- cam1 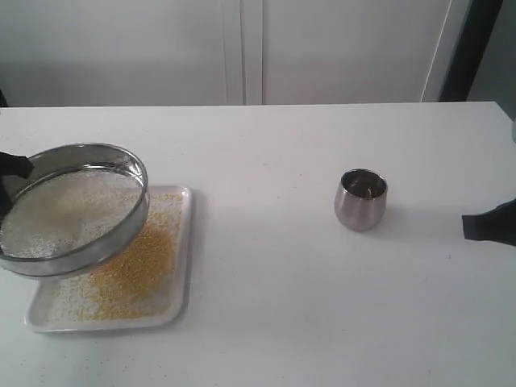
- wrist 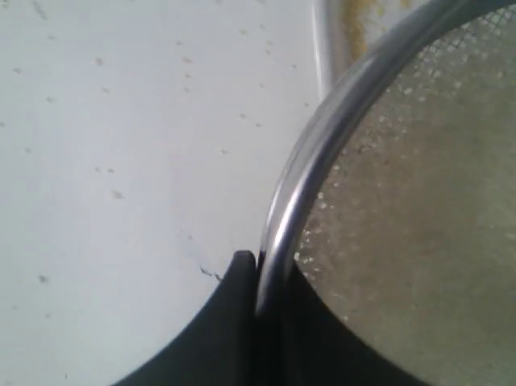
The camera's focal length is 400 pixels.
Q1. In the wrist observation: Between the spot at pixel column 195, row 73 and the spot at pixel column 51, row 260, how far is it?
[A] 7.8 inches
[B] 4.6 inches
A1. [B] 4.6 inches

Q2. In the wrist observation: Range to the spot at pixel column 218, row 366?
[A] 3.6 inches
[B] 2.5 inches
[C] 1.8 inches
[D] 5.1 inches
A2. [B] 2.5 inches

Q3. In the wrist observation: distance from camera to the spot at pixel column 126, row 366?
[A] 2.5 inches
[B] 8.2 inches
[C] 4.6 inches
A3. [B] 8.2 inches

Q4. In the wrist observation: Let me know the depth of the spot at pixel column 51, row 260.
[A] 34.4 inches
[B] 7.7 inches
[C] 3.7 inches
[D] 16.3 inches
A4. [B] 7.7 inches

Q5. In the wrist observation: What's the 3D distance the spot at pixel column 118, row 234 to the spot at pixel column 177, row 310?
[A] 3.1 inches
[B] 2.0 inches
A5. [B] 2.0 inches

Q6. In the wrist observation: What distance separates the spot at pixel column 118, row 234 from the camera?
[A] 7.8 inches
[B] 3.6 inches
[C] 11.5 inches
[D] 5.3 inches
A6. [A] 7.8 inches

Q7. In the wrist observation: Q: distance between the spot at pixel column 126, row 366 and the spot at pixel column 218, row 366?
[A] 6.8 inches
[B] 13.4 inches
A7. [A] 6.8 inches

